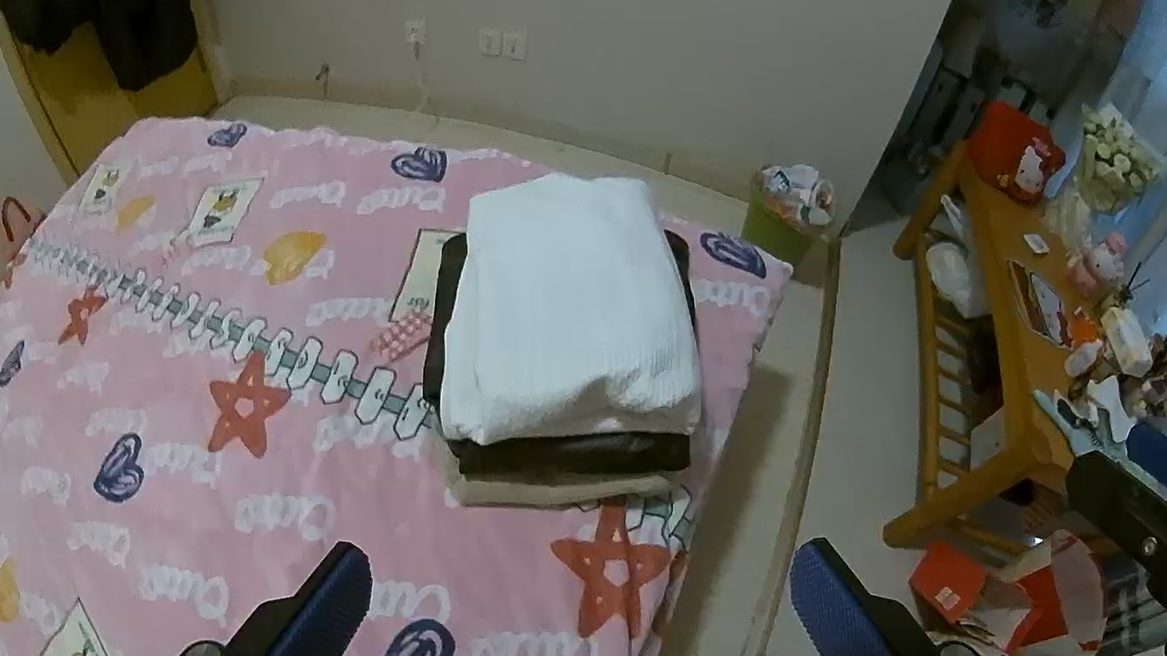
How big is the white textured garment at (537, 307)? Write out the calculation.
True size ≈ 25.2 cm
Edges: (451, 312), (685, 300)
Apparent size = √((685 − 451)² + (312 − 300)²) = 234 px
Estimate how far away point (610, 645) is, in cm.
53.0
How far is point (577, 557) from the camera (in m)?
0.570
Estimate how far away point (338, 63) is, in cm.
177.8
